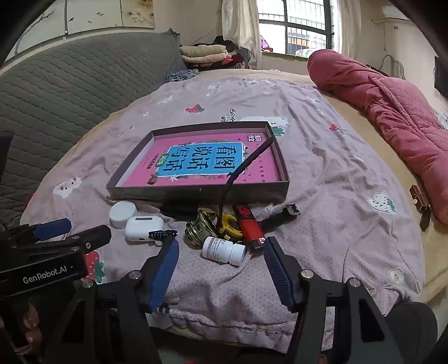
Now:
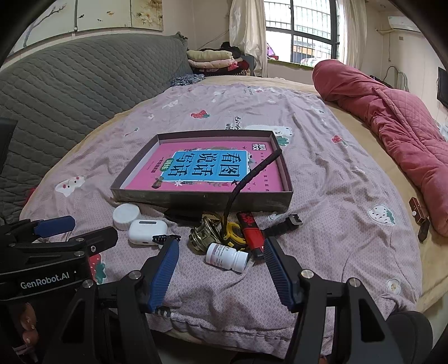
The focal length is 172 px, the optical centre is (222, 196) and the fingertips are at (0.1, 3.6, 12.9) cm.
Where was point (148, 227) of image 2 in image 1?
[145, 223]
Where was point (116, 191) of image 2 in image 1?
[112, 189]
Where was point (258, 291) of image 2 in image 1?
[255, 285]
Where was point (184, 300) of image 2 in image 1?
[182, 295]
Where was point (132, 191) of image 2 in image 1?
[128, 188]
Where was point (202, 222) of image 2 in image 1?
[198, 216]
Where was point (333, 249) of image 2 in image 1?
[332, 240]
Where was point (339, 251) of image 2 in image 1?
[339, 241]
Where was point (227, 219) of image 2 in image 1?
[222, 212]
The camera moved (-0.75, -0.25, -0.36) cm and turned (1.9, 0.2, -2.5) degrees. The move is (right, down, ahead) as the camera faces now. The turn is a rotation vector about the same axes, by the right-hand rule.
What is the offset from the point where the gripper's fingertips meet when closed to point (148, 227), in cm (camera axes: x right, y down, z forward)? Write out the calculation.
In image 1: (145, 223)
Lens distortion: small
Corrected for the turn = (145, 223) rotated by (-1.9, -0.2, 2.5) degrees = (143, 225)
Parallax in x = 143 - 148 = -5 px, too small to triangulate
Depth by eye ≈ 22.6 cm
Right of the camera ≈ -10.4 cm
Down from the camera ≈ 4.5 cm
Offset = (right, down, depth) - fingertips = (-10.4, 4.5, 22.6) - (0.1, 3.6, 12.9) = (-10.5, 0.9, 9.7) cm
Would the fingertips close on that exact spot? no
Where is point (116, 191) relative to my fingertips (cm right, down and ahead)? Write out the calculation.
In image 1: (112, 189)
Lens distortion: too large to triangulate
Depth by eye ≈ 25.9 cm
Right of the camera ≈ -18.5 cm
Down from the camera ≈ -0.9 cm
Offset = (right, down, depth) - fingertips = (-18.5, -0.9, 25.9) - (0.1, 3.6, 12.9) = (-18.6, -4.5, 13.0) cm
Would the fingertips close on that exact spot? no
